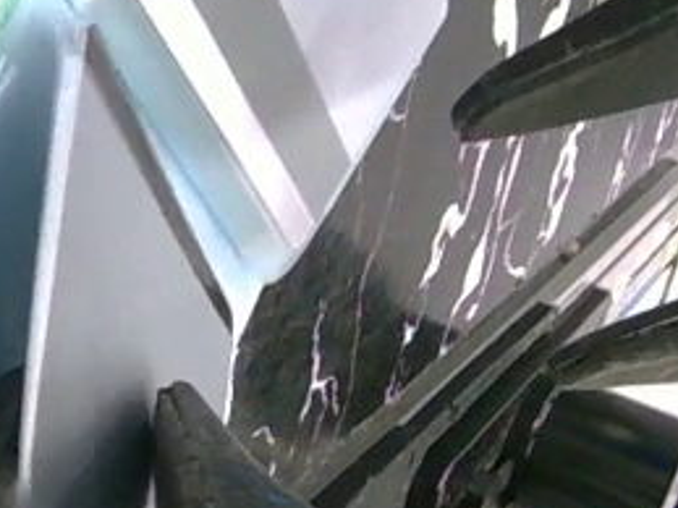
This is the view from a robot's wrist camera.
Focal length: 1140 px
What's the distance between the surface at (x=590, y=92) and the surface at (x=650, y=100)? 13 millimetres
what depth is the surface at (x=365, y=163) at 246 millimetres
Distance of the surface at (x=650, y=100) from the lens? 173 millimetres
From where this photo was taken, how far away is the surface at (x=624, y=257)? 604 millimetres
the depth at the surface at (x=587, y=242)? 517 millimetres
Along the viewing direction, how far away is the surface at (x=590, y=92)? 164 millimetres
